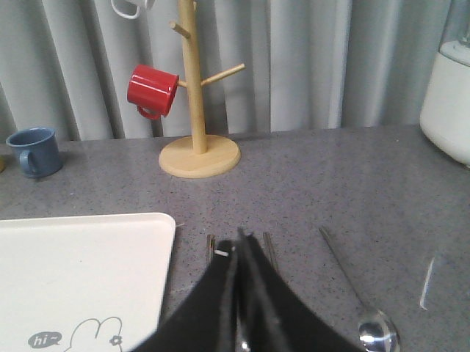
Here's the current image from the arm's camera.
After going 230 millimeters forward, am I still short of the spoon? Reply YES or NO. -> NO
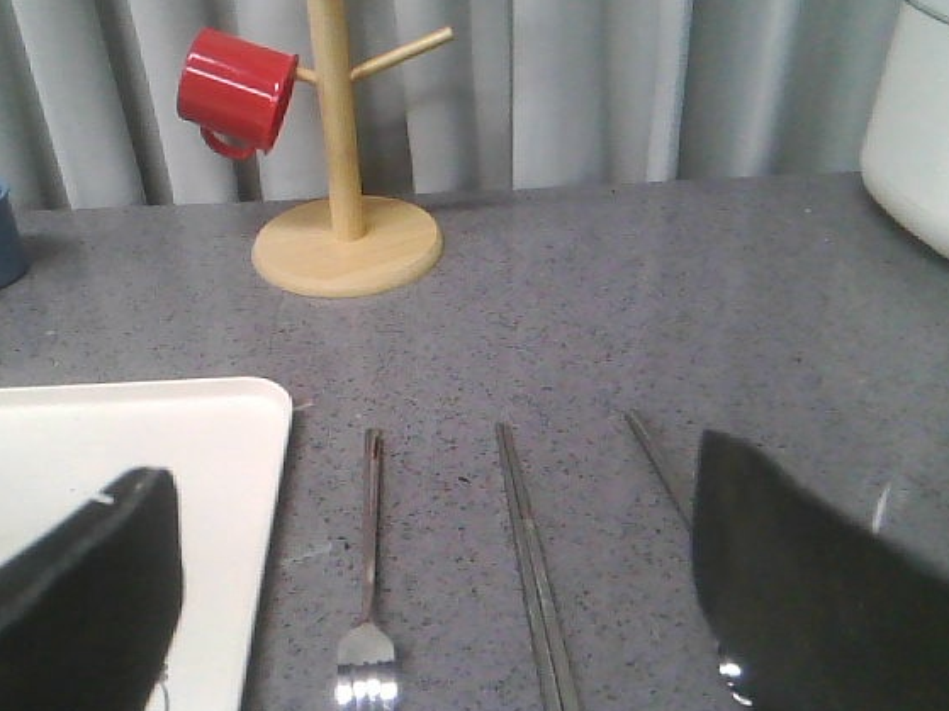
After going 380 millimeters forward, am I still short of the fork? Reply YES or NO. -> NO
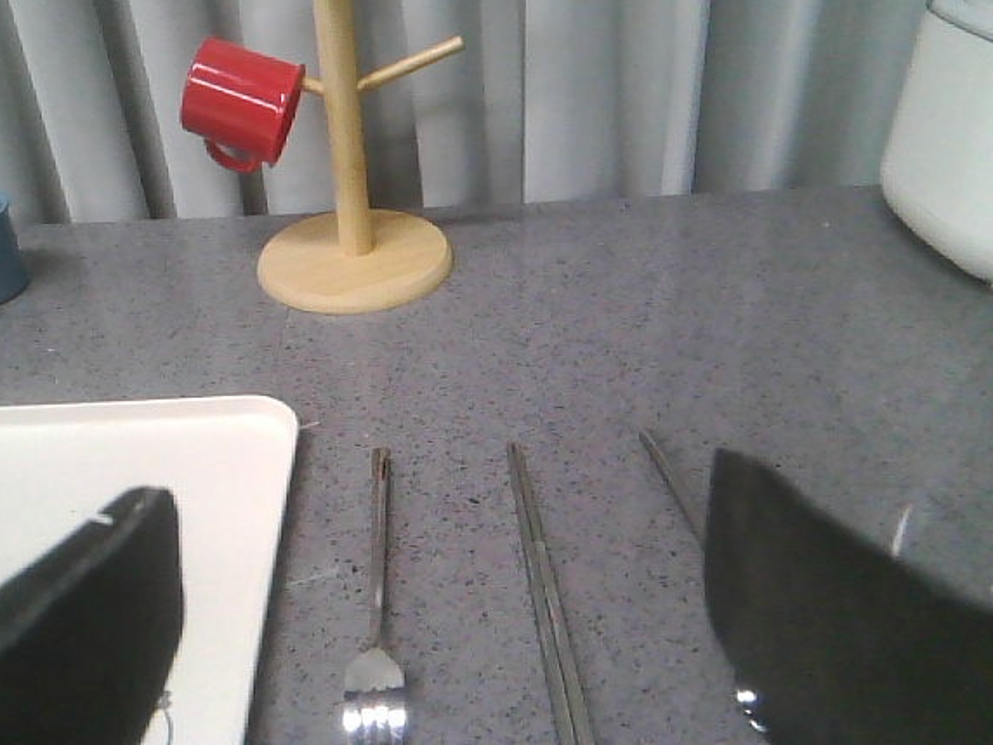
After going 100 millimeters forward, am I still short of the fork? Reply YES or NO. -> YES
